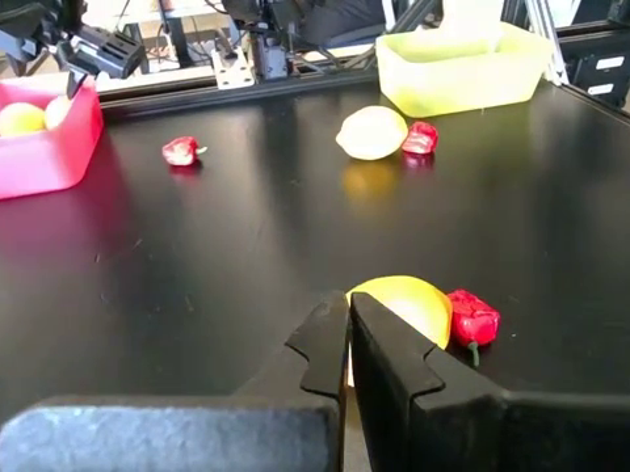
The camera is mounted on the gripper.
Input: What's the straight distance from point (192, 123) over to point (126, 194), in inches? A rough figure will do.
Output: It comes to 6 inches.
Input: What distance is point (192, 123) from the camera at, in inches? A rough figure will do.
Output: Maybe 21 inches.
Input: Depth reading at the yellow lemon at (406, 304), in inches? A rough figure will do.
Output: 9 inches, roughly.
